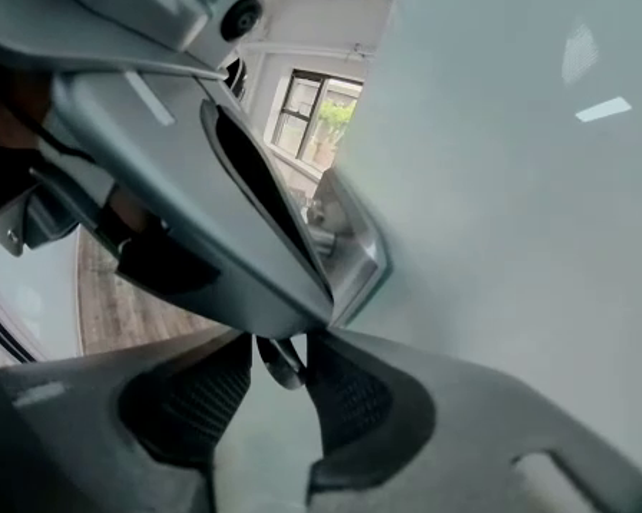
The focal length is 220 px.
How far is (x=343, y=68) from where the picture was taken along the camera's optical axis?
2.63m

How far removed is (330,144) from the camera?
344.9 cm

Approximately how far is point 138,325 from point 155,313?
0.367ft

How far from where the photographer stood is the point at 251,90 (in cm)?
372.0

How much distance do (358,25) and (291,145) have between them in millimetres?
2462

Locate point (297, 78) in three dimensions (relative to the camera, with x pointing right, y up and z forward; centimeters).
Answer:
(-33.3, 351.9, 340.6)

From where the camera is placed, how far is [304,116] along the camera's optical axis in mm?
3578

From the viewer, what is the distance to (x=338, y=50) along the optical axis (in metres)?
2.28

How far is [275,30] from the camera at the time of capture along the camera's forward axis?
278.6cm

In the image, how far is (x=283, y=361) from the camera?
3.15 inches

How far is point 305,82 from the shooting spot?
3339 mm

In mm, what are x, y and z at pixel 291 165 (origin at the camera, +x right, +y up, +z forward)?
(-500, 1643, 3665)

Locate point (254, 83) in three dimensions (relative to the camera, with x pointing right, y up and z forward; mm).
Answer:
(-1318, 3714, 3594)

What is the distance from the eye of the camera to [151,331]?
0.80 metres
